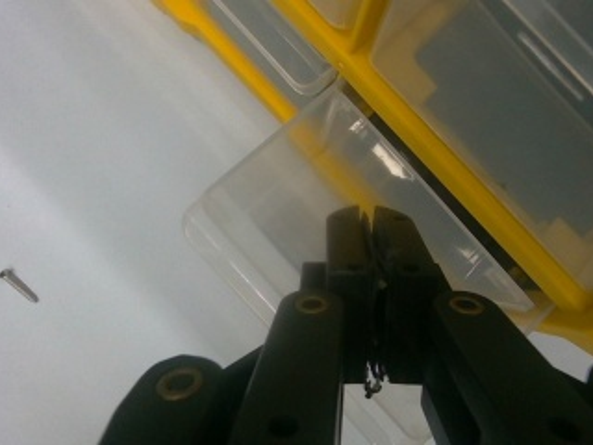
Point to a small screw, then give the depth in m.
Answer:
(17, 284), 0.239 m

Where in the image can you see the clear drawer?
[304,210]

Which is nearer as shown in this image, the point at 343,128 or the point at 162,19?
the point at 343,128

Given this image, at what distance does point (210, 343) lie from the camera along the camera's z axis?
24.1cm

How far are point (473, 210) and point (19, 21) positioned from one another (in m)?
0.285

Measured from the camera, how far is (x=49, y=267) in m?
0.241

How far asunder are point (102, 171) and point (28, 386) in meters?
0.127

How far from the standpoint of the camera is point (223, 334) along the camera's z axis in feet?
0.792

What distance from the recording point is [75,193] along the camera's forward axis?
247 millimetres

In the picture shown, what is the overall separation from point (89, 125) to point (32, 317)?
116 millimetres

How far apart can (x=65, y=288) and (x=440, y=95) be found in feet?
0.738

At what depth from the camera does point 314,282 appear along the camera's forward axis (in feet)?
0.296

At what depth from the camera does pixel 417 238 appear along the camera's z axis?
92 millimetres

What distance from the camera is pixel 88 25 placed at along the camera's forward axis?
0.259 metres

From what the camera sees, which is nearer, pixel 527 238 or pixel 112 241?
pixel 527 238

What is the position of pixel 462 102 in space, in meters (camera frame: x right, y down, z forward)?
(0.057, -0.041, 0.134)

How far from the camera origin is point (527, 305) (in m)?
0.150

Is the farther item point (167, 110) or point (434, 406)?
point (167, 110)

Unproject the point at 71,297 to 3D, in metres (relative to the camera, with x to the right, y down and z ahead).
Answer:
(-0.128, 0.043, 0.240)
